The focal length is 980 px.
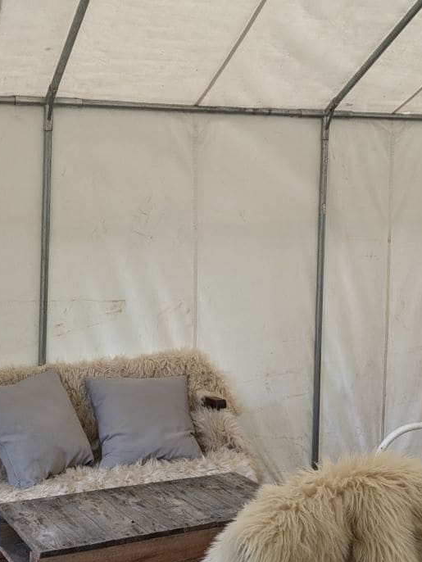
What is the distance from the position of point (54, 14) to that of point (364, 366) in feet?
8.04

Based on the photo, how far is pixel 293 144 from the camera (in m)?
4.69

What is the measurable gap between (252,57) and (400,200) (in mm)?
1355

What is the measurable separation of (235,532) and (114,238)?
2.50m

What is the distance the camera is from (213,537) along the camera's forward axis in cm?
322

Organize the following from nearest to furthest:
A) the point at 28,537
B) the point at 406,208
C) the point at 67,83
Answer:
the point at 28,537, the point at 67,83, the point at 406,208

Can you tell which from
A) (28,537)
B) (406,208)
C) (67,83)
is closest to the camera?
(28,537)

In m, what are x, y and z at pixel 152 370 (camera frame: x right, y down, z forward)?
(-0.25, 0.39, 4.41)

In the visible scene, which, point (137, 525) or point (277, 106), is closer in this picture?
point (137, 525)

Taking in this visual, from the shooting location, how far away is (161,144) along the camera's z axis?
4434 millimetres

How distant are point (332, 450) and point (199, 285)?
1115 mm

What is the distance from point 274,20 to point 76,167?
3.76ft

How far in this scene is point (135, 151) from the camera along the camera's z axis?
439cm

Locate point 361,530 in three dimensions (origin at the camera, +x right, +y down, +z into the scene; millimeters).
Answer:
(314, 513, 2080)

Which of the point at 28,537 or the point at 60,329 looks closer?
the point at 28,537

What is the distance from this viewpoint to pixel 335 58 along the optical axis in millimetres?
4067

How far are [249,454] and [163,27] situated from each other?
180 centimetres

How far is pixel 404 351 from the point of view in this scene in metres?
5.07

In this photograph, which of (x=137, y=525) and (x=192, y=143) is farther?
(x=192, y=143)

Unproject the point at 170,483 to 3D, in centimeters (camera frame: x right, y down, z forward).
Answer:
(-14, 74, 375)

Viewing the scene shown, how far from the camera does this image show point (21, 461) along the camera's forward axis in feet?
12.6

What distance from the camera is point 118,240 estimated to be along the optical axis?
4.42 metres

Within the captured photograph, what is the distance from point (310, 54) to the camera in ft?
13.1
